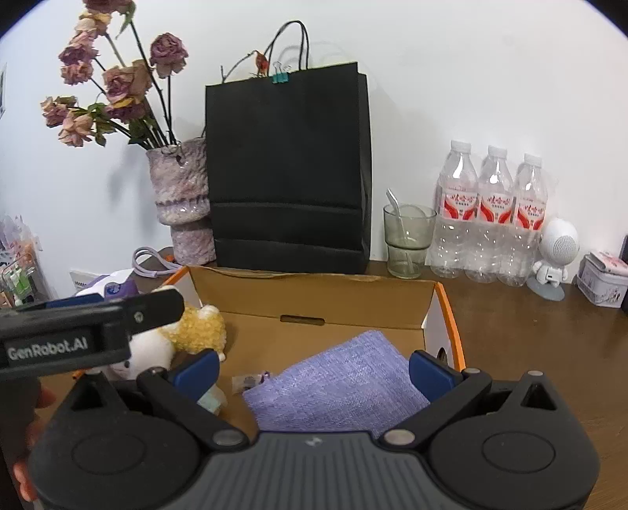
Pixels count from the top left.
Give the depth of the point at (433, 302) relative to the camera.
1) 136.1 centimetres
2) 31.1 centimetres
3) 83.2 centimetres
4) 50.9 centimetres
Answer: 2)
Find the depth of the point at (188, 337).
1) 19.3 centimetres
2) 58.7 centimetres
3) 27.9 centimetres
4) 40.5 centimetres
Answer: 3)
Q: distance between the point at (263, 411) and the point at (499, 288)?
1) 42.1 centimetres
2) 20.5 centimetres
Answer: 1)
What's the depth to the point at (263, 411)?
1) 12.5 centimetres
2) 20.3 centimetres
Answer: 2)
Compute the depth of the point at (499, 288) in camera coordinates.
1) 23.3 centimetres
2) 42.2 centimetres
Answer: 2)
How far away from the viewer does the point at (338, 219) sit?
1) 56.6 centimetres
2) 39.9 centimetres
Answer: 2)
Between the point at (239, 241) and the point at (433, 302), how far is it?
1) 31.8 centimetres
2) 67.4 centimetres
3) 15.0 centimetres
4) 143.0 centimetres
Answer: 1)
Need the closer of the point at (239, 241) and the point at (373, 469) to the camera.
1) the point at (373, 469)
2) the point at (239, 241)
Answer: 1)
